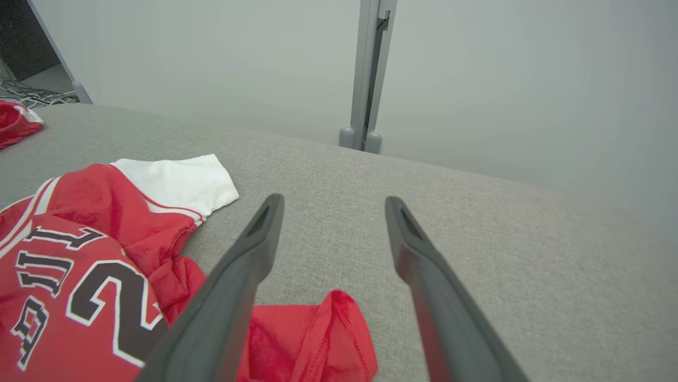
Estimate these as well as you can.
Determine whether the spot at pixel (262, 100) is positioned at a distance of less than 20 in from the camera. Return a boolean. false
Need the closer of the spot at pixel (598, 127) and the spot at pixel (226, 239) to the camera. the spot at pixel (226, 239)
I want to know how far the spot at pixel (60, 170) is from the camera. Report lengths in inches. 12.2 in
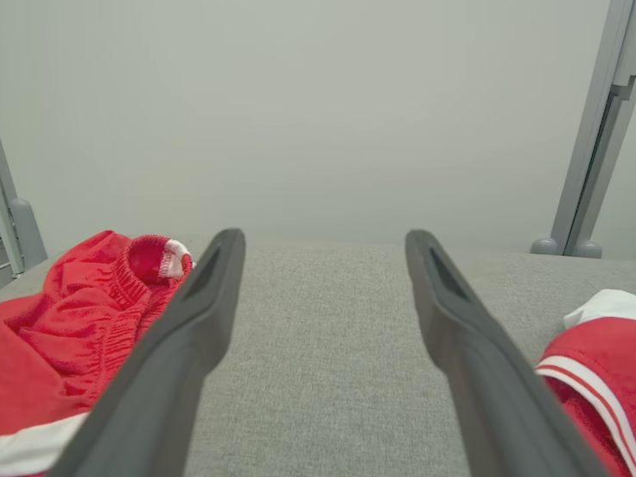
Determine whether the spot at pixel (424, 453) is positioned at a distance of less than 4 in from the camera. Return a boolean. false
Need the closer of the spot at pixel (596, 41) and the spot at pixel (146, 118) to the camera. the spot at pixel (596, 41)
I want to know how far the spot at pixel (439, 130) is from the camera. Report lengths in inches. 24.8 in
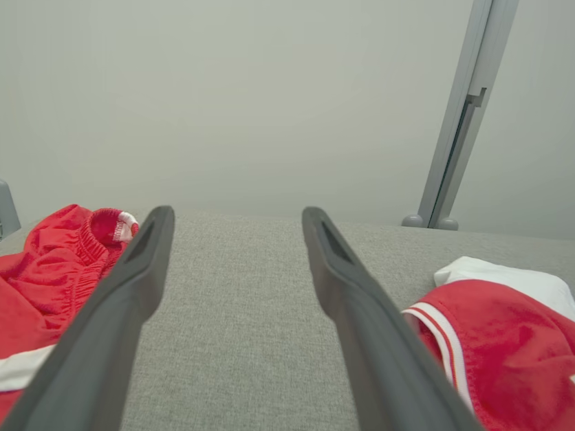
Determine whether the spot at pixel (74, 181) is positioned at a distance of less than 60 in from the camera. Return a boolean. true
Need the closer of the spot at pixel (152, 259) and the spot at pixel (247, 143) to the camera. the spot at pixel (152, 259)
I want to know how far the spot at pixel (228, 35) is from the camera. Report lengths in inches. 22.9 in
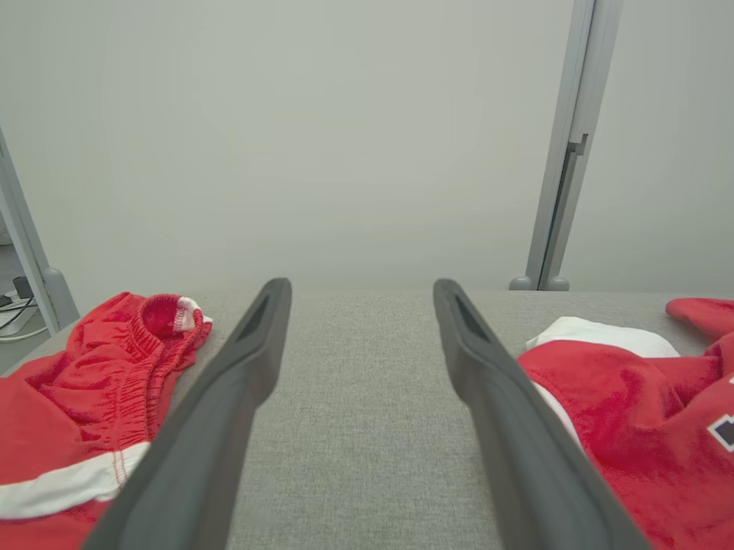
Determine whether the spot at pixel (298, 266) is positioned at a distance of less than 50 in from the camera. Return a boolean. true
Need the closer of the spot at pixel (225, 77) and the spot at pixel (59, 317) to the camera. the spot at pixel (225, 77)
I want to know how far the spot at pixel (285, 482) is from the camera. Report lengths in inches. 8.5 in
